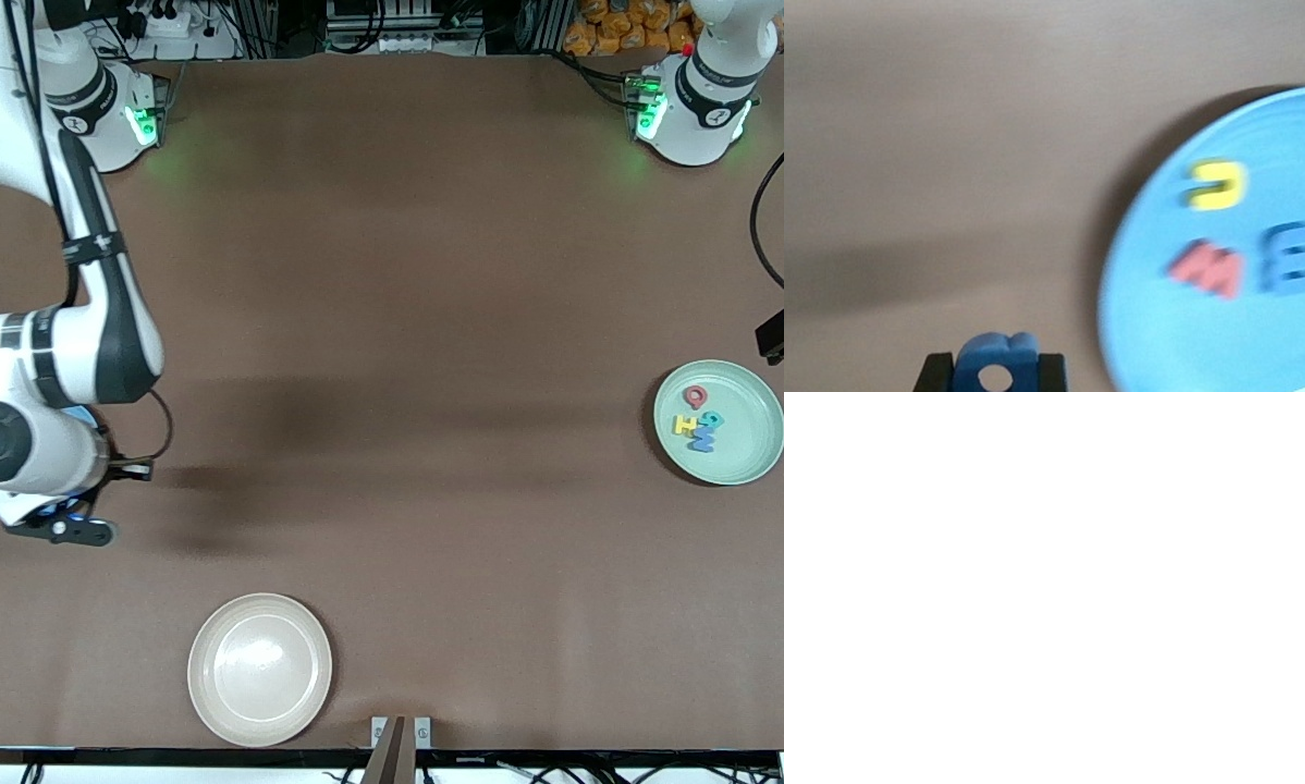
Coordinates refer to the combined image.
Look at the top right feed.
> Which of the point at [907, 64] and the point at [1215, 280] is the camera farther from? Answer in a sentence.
Comparing how far the point at [907, 64] and the point at [1215, 280] are from the camera, the farther is the point at [1215, 280].
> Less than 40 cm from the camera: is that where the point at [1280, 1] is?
yes
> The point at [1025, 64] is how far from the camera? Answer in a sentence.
The z-distance from the camera to the point at [1025, 64] is 24.5 cm.
